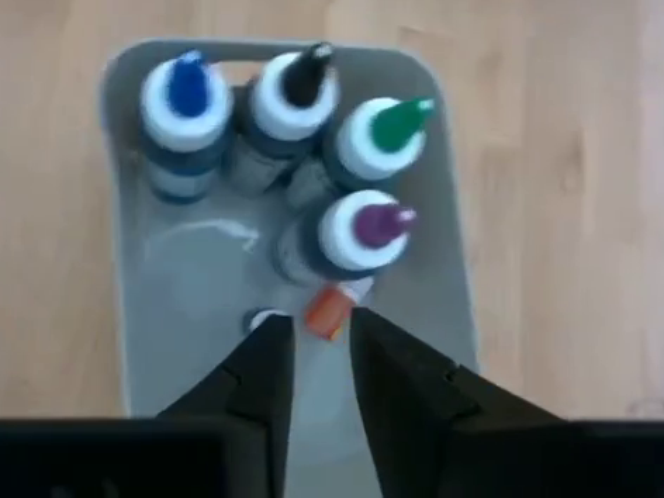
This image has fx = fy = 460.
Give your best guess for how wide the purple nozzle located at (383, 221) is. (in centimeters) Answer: Approx. 1.8 cm.
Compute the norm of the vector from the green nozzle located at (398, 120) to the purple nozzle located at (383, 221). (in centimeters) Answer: Approx. 3.3 cm.
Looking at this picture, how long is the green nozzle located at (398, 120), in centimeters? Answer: Approx. 2.1 cm.
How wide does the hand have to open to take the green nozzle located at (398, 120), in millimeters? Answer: Approx. 11 mm.
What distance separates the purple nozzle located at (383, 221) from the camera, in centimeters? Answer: Approx. 14.8 cm.
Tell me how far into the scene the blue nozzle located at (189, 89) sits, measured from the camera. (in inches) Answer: Approx. 5.6 in.
